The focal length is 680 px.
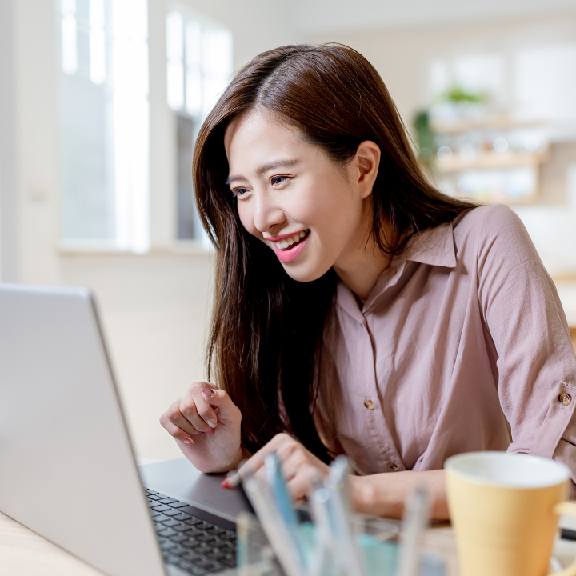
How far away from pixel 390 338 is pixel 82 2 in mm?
2955

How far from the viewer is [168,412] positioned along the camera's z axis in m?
1.00

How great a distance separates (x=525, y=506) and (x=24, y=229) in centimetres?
271

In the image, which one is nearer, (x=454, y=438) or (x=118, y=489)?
(x=118, y=489)

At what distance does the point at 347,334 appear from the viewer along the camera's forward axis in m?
1.20

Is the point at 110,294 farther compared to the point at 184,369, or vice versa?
the point at 184,369

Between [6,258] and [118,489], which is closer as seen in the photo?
[118,489]

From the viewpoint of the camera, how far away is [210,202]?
4.03ft

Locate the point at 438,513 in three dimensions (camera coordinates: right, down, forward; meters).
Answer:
(0.16, 0.25, 0.74)

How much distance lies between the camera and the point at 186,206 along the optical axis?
4312 mm

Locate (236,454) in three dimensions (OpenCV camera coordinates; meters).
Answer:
(-0.08, 0.25, 1.01)

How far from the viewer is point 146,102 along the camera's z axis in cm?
374

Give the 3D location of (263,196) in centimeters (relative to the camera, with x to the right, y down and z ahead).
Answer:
(-4, -14, 104)

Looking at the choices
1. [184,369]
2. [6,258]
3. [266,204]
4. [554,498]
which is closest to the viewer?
[554,498]

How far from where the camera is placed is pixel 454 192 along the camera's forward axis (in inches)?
210

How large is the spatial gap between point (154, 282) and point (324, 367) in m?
2.63

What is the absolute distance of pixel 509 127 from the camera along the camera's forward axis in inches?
198

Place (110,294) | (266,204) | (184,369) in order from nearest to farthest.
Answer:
(266,204) → (110,294) → (184,369)

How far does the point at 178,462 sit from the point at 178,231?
331 cm

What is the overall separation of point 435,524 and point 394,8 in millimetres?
5060

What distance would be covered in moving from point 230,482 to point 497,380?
0.72 metres

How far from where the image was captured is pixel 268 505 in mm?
372

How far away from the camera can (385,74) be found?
217 inches
